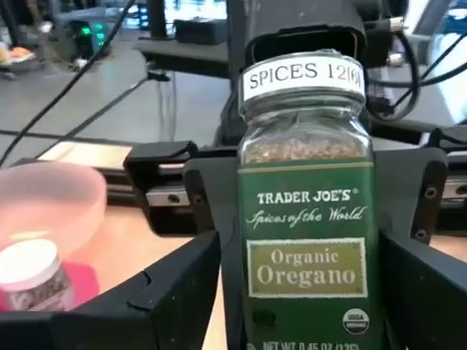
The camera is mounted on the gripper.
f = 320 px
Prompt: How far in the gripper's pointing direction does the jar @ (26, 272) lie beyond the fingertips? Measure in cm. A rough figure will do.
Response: about 11 cm

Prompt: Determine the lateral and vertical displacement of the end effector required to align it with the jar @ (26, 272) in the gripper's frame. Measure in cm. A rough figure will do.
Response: left by 19 cm, down by 9 cm

